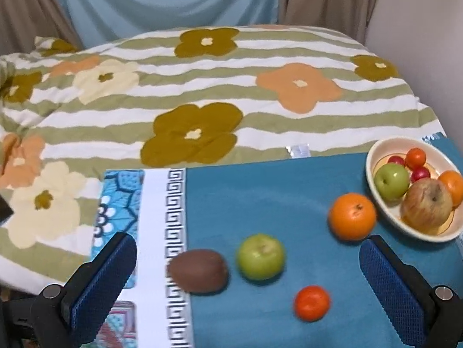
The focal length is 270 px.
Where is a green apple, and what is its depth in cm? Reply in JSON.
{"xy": [261, 252], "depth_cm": 25.6}
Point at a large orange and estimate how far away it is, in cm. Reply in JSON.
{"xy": [352, 213], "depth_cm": 29.0}
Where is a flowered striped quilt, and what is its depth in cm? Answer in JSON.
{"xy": [36, 129], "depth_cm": 69.3}
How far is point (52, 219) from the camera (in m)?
0.490
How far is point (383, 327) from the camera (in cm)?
23.4
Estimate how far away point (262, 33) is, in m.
1.088
